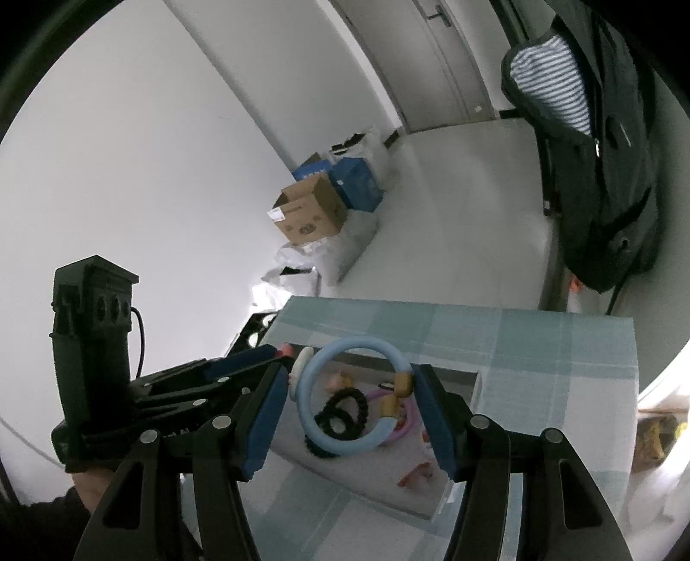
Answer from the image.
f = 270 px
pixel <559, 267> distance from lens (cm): 62
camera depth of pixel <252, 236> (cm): 109
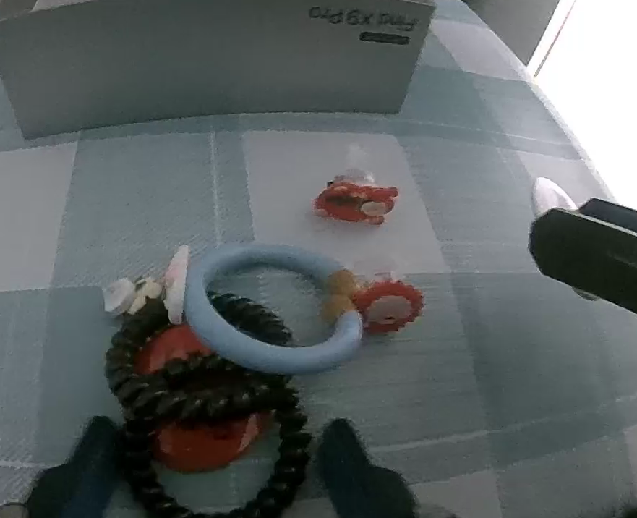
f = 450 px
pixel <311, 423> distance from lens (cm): 12
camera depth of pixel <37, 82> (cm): 14
